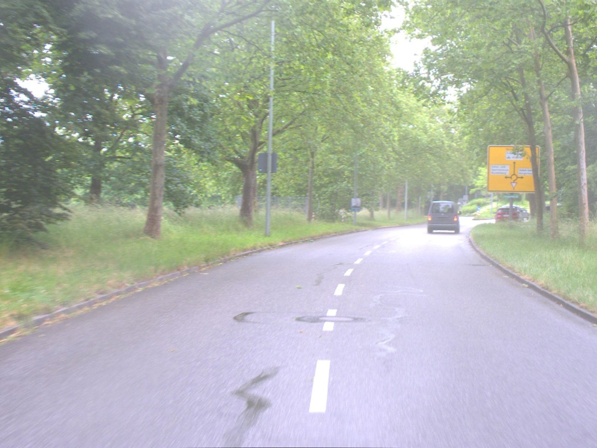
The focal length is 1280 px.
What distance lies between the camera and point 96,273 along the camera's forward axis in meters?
20.4

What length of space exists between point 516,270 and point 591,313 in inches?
424

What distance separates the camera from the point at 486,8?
117 feet

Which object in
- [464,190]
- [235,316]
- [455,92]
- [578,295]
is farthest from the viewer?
[464,190]

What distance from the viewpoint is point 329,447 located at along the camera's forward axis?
7.74m

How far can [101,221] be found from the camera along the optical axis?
34.0m

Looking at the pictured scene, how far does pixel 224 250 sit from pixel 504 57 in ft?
63.6

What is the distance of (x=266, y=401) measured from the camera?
30.8ft

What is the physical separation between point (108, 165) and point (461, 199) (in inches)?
1101

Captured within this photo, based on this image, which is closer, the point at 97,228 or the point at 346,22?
the point at 97,228

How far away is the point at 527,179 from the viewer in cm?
6868

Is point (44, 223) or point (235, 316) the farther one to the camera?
point (44, 223)

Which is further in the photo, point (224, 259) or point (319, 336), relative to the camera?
point (224, 259)

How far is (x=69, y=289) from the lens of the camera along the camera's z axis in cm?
1761

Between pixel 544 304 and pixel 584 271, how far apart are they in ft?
13.9

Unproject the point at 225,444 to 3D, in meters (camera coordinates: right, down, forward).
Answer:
(-0.45, 1.34, 7.80)

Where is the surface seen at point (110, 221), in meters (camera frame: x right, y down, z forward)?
(-5.08, -0.07, 34.54)

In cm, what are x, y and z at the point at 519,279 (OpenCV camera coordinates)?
(445, 111, 2585)

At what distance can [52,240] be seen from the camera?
27.5 metres

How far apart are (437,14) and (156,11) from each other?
18.0m

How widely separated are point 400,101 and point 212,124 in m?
21.6

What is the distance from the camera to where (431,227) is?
69.6 metres

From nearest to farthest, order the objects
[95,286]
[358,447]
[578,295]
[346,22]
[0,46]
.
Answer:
[358,447]
[95,286]
[578,295]
[0,46]
[346,22]
